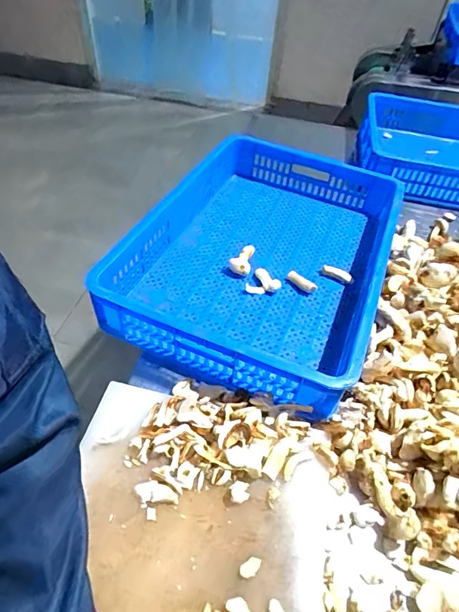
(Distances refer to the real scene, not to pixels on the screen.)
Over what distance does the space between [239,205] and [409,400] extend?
1.818ft

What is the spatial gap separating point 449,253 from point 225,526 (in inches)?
23.07

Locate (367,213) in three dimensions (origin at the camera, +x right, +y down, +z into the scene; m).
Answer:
(0.301, -0.203, 0.869)

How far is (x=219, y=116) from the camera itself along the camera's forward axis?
261.8 cm

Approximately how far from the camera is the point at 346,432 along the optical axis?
533 millimetres

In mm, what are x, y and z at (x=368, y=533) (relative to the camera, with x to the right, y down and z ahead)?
(166, 272, 475)

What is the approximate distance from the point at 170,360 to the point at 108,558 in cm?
27.3

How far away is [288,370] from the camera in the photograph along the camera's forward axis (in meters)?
0.509

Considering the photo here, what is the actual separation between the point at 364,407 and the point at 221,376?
0.207 meters

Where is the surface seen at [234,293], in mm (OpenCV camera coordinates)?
(9, -23, 719)

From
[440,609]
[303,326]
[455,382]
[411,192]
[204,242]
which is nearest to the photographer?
[440,609]

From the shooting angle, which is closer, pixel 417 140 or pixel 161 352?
pixel 161 352

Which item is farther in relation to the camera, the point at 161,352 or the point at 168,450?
the point at 161,352

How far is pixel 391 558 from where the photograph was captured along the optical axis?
463 mm

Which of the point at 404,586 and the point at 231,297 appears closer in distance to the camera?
the point at 404,586

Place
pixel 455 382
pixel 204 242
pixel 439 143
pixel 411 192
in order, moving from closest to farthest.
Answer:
pixel 455 382 < pixel 204 242 < pixel 411 192 < pixel 439 143

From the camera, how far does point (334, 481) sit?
51.2cm

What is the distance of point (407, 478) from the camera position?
504 mm

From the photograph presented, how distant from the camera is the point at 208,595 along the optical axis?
411 millimetres

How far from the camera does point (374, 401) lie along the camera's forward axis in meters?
0.553

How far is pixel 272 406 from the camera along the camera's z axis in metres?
0.546

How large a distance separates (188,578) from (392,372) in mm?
380

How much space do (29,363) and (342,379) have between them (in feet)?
1.191
